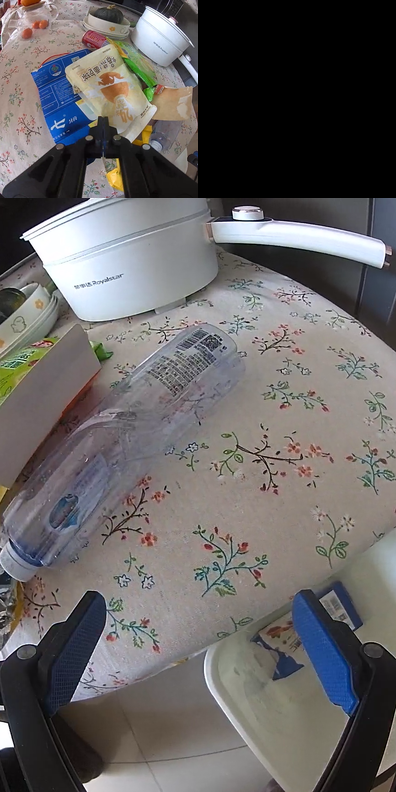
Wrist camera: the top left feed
The straight-line distance between the flattened blue toothpaste box near (58, 94) and the red can near (93, 39) is 6.4 in.
The white electric pot near (160, 39) sits 8.0 in from the camera.
In this image, the depth of the red can near (93, 39) is roughly 7.9 in.
The depth at the flattened blue toothpaste box near (58, 94) is 5.4 in.
From the lens, the cream bread pouch near (106, 85) is about 5.2 in away.
The depth at the spot at (175, 80) is 11.9 in.
From where the picture was taken, the spot at (29, 121) is about 5.1 in away.
